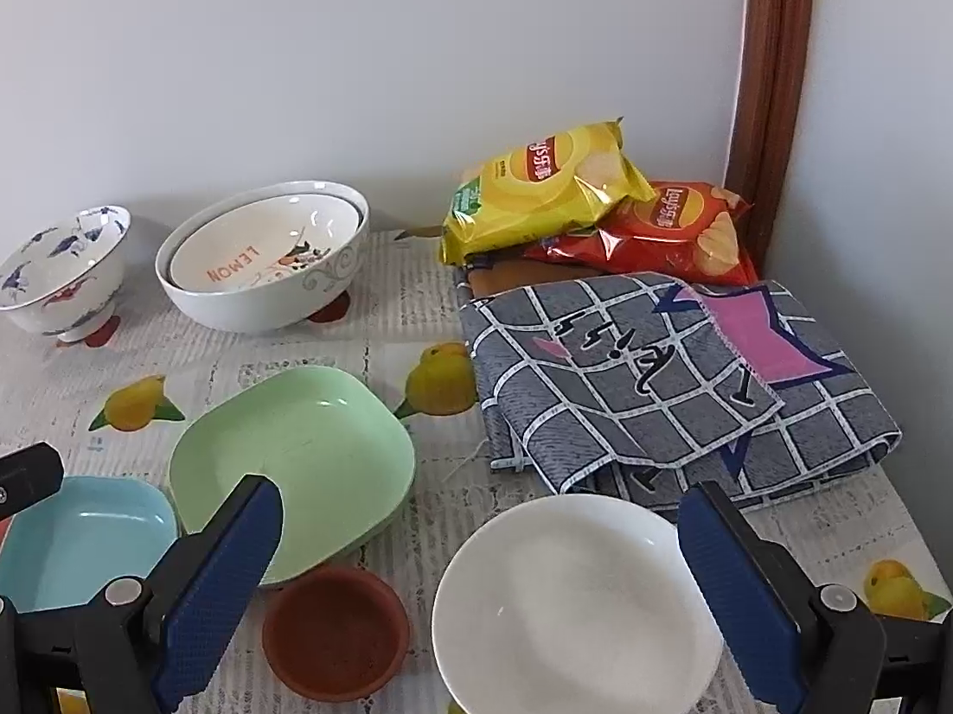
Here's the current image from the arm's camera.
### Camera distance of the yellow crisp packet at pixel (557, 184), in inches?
16.4 in

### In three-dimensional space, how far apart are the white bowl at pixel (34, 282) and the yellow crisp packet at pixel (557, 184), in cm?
55.5 cm

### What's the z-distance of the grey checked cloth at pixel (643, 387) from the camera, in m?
0.328 m

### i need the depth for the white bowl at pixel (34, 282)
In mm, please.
431 mm

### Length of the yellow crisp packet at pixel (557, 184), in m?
0.163 m

